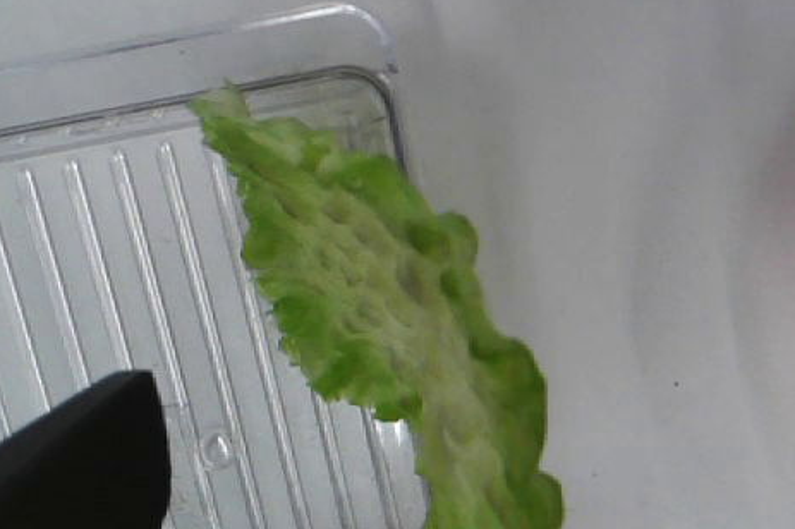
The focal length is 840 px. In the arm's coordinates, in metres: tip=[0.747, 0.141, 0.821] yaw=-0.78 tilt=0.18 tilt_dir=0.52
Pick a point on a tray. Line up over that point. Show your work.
Tray: pixel (100, 227)
Spot straight below the gripper: (502, 425)
Error right in the picture ≈ -0.090 m
Error up in the picture ≈ 0.007 m
Picture right, in the arm's axes = (cos(yaw), sin(yaw)) = (cos(-0.78), sin(-0.78)) = (0.711, -0.703)
Picture up, in the arm's axes = (-sin(yaw), cos(yaw)) = (0.703, 0.711)
Move = error right · picture right + error up · picture up = -0.090 · (0.711, -0.703) + 0.007 · (0.703, 0.711) = (-0.059, 0.068) m
Goal = tip + move = (0.747, 0.141) + (-0.059, 0.068) = (0.688, 0.209) m
Distance to move = √((-0.059)² + 0.068²) = 0.090 m
Lined up before moving (within 0.02 m)? 0.090 ≥ 0.02, so no
